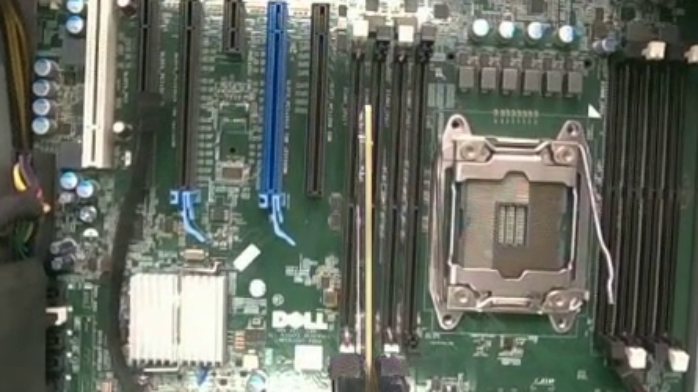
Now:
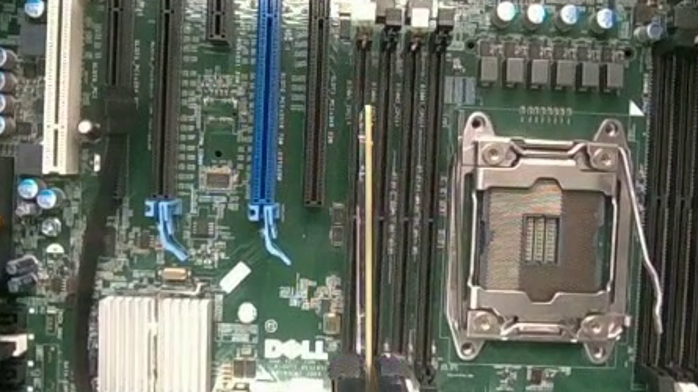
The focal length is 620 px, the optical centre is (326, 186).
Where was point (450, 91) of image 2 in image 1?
[433, 96]
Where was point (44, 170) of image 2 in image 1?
[83, 164]
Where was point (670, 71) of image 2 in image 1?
[623, 78]
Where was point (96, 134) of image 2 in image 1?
[128, 133]
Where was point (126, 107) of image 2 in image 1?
[154, 110]
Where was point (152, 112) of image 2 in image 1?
[176, 114]
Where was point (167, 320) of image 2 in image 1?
[188, 294]
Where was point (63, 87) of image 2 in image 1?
[100, 92]
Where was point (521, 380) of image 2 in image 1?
[495, 347]
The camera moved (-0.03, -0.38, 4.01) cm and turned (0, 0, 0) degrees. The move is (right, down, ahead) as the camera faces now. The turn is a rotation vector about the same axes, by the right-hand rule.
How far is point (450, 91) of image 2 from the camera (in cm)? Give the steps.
Same point in image 1: (433, 96)
Lens distortion: small
With the camera's turn undone = (433, 96) rotated by (0, 0, 0) degrees = (433, 96)
Parallax in x = 433 − 450 = -17 px
Pixels from centre = 433 − 326 = 107 px
Depth = (focal length × move right − pixels from centre × move ahead) / parallax = (620 × (-0.03) − 107 × 4.01) / (-17) = (-18.6 − 429.07) / (-17) = -447.67 / (-17) = 26.3 cm
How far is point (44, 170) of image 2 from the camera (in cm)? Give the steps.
Same point in image 1: (83, 164)
Lens distortion: small
With the camera's turn undone = (83, 164) rotated by (0, 0, 0) degrees = (83, 164)
Parallax in x = 83 − 44 = 39 px
Pixels from centre = 83 − 326 = -243 px
Depth = (focal length × move right − pixels from centre × move ahead) / parallax = (620 × (-0.03) − (-243) × 4.01) / 39 = (-18.6 − (-974.43)) / 39 = 955.83 / 39 = 24.5 cm
